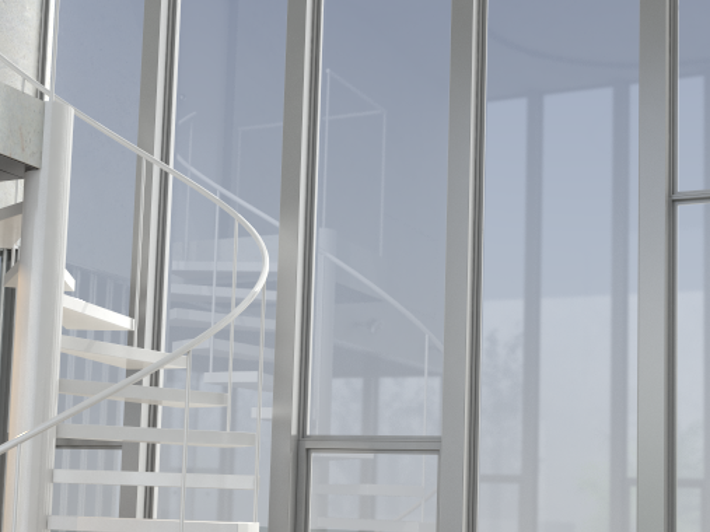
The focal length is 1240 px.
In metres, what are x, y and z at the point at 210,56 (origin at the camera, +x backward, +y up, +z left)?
(-6.90, 1.14, 0.79)

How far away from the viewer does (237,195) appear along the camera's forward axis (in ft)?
21.9

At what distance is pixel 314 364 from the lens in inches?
247

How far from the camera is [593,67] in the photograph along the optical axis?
19.5ft

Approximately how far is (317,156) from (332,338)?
0.96 metres

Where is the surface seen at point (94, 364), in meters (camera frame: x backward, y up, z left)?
(-6.88, -0.55, 1.46)

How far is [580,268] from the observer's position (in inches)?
228

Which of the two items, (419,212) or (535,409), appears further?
(419,212)

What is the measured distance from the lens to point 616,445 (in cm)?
556

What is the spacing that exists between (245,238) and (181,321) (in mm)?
575

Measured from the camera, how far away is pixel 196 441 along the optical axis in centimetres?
552

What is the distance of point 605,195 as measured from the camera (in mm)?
5801

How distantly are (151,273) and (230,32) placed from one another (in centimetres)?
138

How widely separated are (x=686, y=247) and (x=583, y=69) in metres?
1.00

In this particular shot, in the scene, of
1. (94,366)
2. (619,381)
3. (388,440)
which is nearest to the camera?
(619,381)

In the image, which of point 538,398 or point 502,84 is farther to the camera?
point 502,84

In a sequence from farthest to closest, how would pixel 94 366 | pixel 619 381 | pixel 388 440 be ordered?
pixel 94 366 > pixel 388 440 > pixel 619 381

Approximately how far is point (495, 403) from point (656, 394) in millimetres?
778

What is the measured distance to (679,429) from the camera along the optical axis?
546 centimetres

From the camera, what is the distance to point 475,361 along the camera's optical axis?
5.91 m

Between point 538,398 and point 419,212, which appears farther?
point 419,212

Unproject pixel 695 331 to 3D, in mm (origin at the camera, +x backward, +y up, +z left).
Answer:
(-5509, -289, -1492)

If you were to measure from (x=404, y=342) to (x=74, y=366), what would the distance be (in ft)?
6.60
